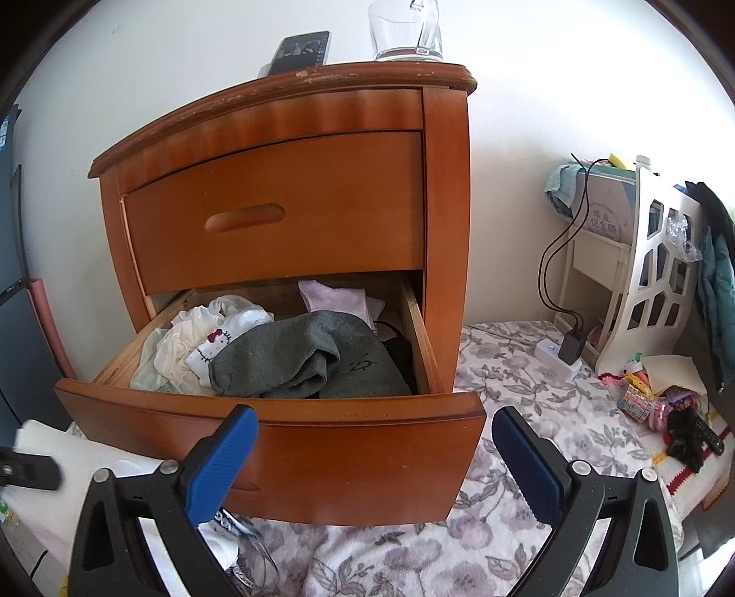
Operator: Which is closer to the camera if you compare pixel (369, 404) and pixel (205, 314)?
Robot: pixel (369, 404)
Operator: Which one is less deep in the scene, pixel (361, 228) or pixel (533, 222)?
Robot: pixel (361, 228)
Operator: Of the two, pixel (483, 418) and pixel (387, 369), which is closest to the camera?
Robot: pixel (483, 418)
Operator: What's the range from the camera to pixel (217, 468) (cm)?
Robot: 7.5
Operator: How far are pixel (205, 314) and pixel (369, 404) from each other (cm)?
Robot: 28.7
